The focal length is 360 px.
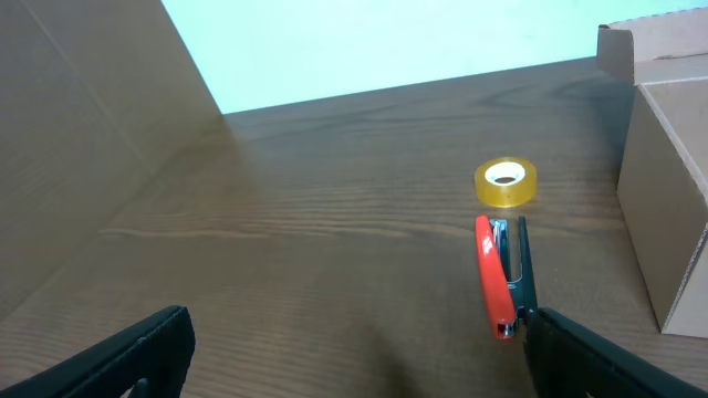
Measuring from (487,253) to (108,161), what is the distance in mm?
543

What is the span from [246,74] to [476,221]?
552mm

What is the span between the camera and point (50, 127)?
46.0 cm

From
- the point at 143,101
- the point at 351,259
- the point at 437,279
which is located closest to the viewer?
the point at 437,279

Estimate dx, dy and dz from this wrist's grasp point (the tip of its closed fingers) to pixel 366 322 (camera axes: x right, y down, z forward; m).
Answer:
(0.009, 0.061, 0.181)

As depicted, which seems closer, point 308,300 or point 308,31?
point 308,300

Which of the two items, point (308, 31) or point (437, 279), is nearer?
point (437, 279)

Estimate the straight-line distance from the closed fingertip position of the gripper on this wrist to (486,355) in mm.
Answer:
176

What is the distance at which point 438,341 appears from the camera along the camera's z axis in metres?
0.249

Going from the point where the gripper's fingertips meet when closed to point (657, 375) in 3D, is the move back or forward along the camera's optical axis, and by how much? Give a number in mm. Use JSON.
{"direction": "back", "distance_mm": 34}

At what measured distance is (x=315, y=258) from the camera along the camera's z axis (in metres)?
0.347

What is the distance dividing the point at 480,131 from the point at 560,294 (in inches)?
9.47

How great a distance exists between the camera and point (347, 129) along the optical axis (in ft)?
1.771

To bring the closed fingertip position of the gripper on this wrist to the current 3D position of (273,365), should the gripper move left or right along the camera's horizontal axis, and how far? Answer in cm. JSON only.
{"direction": "left", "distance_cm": 6.1}

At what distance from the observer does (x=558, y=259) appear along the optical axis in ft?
0.895

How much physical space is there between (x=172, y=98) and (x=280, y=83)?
0.637ft

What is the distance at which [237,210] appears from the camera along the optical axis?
1.478 ft

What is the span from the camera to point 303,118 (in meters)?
0.615

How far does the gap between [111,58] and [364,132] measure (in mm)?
400

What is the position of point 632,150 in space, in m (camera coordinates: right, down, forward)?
(0.203, -0.036, 0.261)

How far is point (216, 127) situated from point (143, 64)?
163mm

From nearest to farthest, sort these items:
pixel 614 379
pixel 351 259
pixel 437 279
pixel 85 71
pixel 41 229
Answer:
pixel 614 379 < pixel 437 279 < pixel 351 259 < pixel 41 229 < pixel 85 71

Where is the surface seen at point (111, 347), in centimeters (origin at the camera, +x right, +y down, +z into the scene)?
(-4.8, 2.9, 7.0)

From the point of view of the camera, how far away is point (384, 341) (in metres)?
0.260

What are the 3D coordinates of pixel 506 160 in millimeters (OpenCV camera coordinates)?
(146, -38, 350)

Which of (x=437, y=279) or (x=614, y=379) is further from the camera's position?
(x=437, y=279)

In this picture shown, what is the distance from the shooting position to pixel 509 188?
0.323 meters
